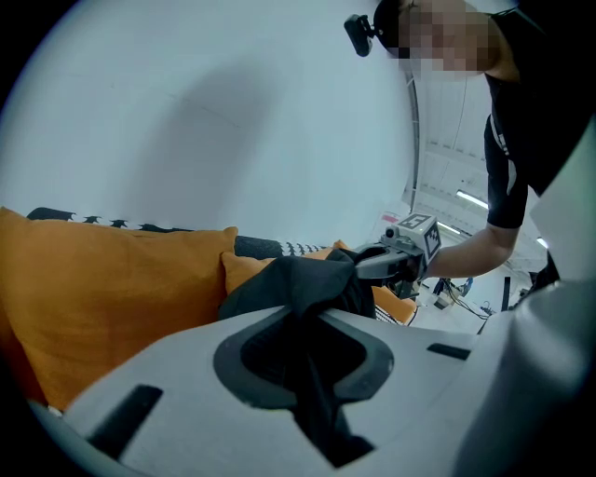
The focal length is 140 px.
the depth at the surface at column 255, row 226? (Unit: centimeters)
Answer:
46.2 centimeters
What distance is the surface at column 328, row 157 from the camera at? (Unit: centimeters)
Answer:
56.5 centimeters
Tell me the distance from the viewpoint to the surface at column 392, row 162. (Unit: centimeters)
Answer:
121.0 centimeters
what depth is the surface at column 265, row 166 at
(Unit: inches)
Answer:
15.5 inches
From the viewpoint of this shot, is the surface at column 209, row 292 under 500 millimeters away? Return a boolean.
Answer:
true
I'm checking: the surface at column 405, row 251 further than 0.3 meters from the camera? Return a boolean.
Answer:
false
